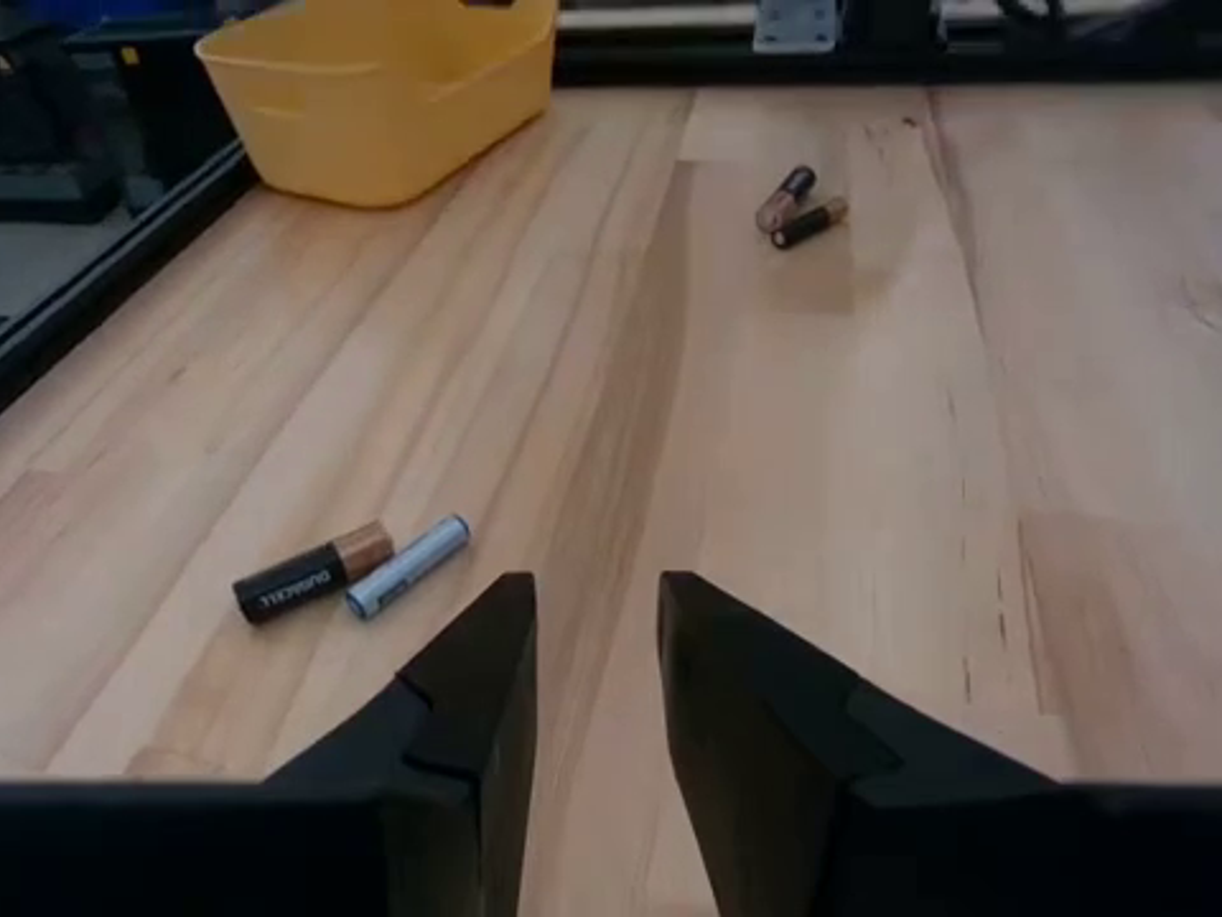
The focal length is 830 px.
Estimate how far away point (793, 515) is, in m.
0.260
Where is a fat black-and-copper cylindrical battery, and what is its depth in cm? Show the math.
Pixel: (337, 561)
Edges: (240, 606), (388, 539)
Span in the image = √((388 - 240)² + (606 - 539)²) = 162 px
Real span ≈ 4.8 cm
Distance = focal length · real span / span in the image = 830 · 4.8 / 162 = 24.6 cm
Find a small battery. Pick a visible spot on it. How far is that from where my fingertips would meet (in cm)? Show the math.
Where the fingertips would meet: at (591, 610), depth ≈ 11.0 cm
Small battery: at (444, 538), depth ≈ 25.7 cm
Forward = object depth - fingertip depth = 25.7 - 11.0 = 14.7 cm
Right of the fingertips ≈ -3.2 cm
Down from the fingertips ≈ 0.3 cm
Straight-line distance = √(forward² + right² + down²) = √(14.7² + (-3.2)² + 0.3²) = 15.0 cm
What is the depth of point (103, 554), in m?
0.278
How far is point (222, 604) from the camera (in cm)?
25.7
